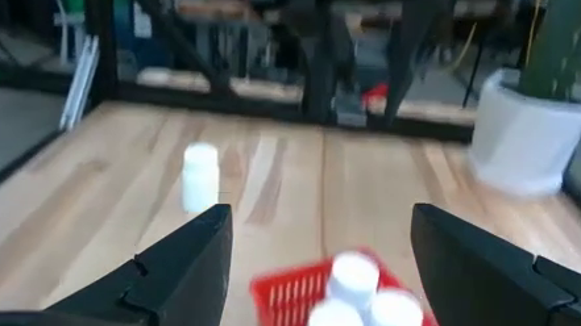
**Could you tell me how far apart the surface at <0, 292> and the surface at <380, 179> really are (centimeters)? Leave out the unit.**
44.4

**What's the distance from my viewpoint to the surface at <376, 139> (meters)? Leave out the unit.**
0.709

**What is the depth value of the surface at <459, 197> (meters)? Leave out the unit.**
0.574

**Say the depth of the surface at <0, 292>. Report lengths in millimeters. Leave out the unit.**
360

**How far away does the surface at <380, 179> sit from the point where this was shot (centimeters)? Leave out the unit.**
59.5

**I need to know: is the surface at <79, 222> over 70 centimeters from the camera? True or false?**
False

